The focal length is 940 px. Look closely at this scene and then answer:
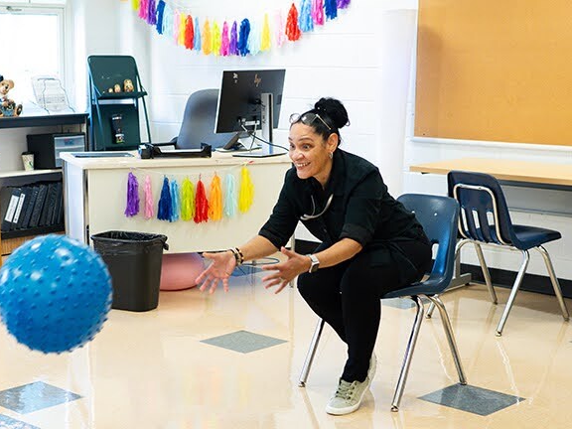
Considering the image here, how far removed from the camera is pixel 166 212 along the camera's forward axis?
5.16 m

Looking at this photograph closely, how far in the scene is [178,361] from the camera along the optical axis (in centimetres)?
404

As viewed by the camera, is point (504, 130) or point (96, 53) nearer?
point (504, 130)

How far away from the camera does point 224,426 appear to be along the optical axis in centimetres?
328

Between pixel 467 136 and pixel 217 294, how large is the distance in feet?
5.74

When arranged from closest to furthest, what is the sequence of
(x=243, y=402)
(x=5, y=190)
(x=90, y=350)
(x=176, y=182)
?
1. (x=243, y=402)
2. (x=90, y=350)
3. (x=176, y=182)
4. (x=5, y=190)

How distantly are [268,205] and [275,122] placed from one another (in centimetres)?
53

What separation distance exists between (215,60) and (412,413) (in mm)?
4057

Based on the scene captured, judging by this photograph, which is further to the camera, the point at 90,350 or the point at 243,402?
the point at 90,350

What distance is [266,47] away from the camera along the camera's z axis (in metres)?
6.55

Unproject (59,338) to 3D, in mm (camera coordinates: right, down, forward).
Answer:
(-559, 305, 2329)

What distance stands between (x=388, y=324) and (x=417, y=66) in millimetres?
1852

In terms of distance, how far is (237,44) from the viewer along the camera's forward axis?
6.71 m

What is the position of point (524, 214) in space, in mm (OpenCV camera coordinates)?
(1387, -3, 5475)

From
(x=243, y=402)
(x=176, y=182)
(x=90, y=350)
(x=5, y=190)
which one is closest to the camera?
(x=243, y=402)

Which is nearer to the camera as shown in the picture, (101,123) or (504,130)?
(504,130)

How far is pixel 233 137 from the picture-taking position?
18.2 ft

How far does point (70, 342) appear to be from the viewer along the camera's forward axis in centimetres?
235

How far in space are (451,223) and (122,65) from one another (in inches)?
157

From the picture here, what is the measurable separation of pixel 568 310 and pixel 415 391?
67.7 inches

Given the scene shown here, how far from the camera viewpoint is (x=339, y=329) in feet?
11.8

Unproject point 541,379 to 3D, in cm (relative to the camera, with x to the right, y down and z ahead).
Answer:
(104, 67, 384)

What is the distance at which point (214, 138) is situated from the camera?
6.03 m
